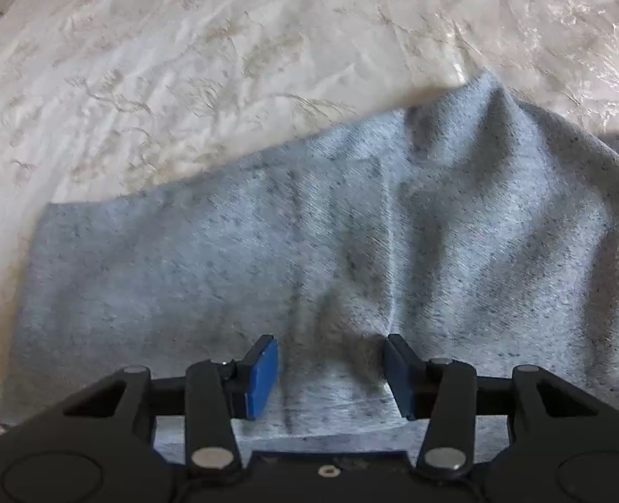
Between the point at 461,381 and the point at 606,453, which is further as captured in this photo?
the point at 461,381

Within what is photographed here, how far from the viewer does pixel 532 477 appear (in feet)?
0.155

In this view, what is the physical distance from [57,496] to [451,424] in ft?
0.230

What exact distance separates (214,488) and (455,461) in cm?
3.9

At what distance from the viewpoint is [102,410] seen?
0.255ft

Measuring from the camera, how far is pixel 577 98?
0.221 meters

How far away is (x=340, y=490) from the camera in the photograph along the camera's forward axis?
0.052 m

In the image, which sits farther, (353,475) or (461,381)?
(461,381)

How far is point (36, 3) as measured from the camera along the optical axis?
1.929ft

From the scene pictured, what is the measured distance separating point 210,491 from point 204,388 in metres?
0.034

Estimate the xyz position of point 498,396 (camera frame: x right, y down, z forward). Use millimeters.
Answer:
(47, 36, 86)

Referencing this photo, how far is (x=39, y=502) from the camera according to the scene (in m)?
0.040

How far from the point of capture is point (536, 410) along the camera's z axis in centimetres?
6.8

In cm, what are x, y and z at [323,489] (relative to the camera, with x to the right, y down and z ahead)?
(0.2, 3.6, 5.2)

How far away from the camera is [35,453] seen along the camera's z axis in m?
0.050

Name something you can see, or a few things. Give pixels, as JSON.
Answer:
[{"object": "grey pants", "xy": [373, 240]}, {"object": "white bed", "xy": [213, 32]}]
